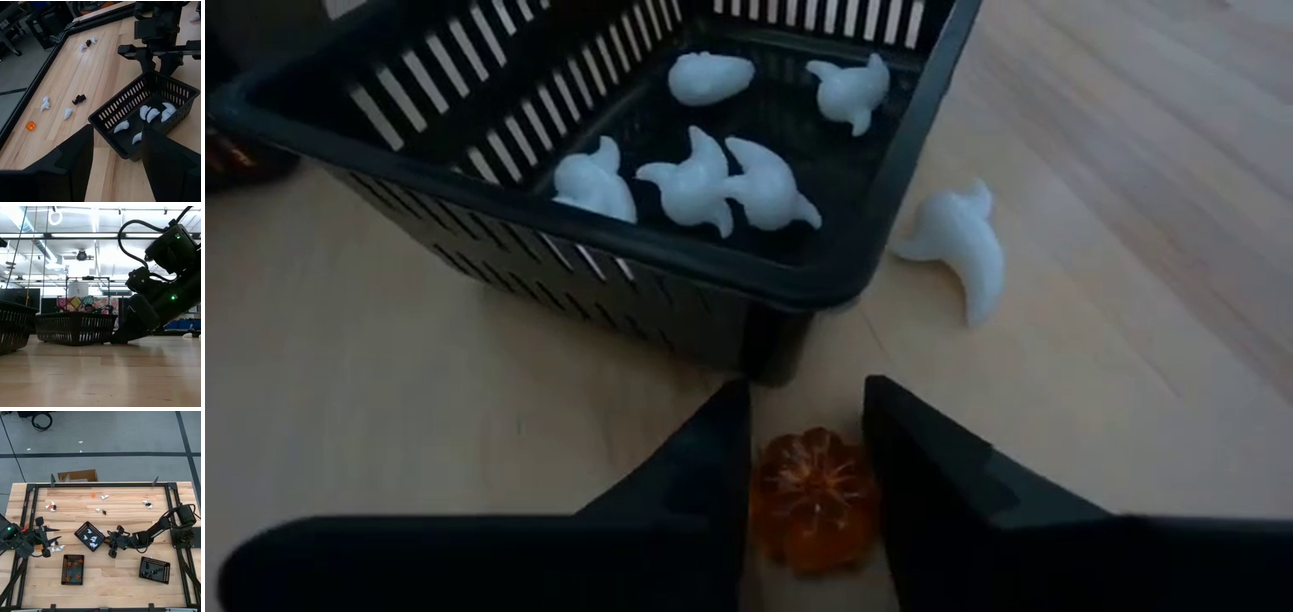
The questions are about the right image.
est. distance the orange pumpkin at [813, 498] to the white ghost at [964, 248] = 70 mm
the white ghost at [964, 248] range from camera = 128 mm
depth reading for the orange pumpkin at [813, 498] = 93 mm
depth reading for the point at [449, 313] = 123 mm
